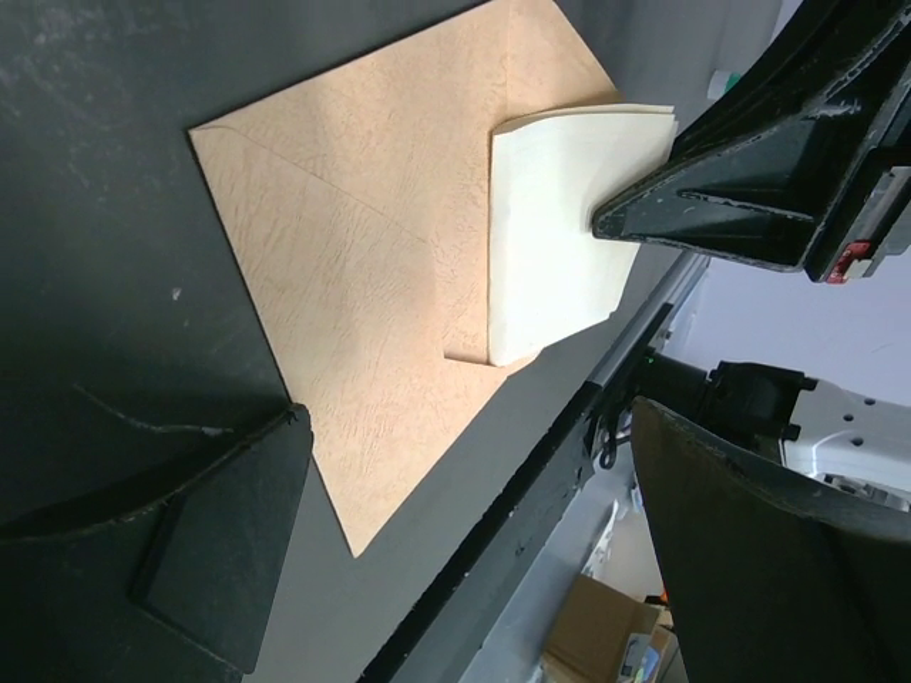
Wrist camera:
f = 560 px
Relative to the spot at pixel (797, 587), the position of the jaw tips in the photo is higher.
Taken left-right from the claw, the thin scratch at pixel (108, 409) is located 68 mm to the left.
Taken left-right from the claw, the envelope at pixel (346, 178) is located 30 mm to the left.
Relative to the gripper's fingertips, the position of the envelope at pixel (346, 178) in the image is higher.
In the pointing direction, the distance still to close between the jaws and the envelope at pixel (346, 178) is 36 mm.
